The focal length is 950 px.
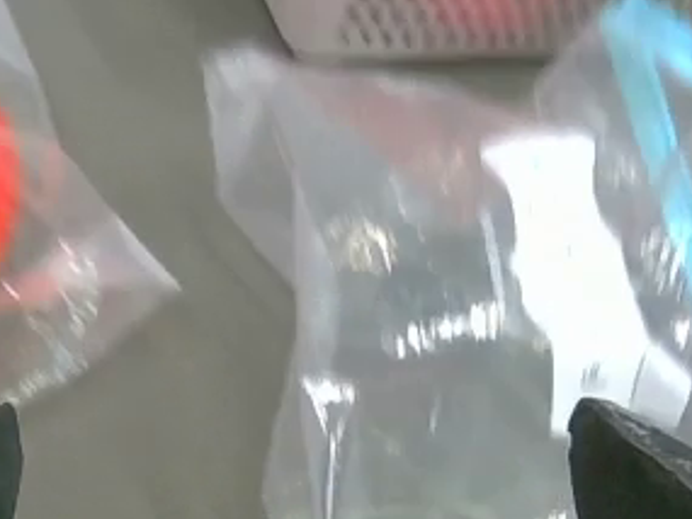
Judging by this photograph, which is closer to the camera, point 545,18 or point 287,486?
point 287,486

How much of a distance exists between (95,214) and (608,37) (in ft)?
0.586

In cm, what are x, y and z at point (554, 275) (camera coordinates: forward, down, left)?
(27.6, 0.5, -5.9)

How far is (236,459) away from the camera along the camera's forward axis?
28.6 cm

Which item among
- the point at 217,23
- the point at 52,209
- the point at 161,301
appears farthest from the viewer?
the point at 217,23

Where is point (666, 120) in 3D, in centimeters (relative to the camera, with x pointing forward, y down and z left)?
(30.5, -4.3, -10.0)

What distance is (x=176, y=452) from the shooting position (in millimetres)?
283

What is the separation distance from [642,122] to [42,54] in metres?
0.238

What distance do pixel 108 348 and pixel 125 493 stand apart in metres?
0.052

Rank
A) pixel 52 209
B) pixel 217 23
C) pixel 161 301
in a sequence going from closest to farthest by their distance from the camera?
pixel 52 209 < pixel 161 301 < pixel 217 23

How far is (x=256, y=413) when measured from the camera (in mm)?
300

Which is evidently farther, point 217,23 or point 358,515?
point 217,23

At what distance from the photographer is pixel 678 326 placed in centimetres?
28.3

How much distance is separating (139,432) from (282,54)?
0.676ft

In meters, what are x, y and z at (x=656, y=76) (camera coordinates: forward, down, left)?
(0.309, -0.058, -0.098)

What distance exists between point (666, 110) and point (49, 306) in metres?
0.198

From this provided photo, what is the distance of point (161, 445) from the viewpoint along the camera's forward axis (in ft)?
0.928

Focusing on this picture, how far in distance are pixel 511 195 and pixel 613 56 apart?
0.262ft

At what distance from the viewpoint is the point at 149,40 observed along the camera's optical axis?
41.3 centimetres

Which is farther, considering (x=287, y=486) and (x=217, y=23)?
(x=217, y=23)

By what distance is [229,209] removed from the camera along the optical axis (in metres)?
0.354

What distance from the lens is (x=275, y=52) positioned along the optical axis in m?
0.426

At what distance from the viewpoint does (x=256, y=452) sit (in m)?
0.290
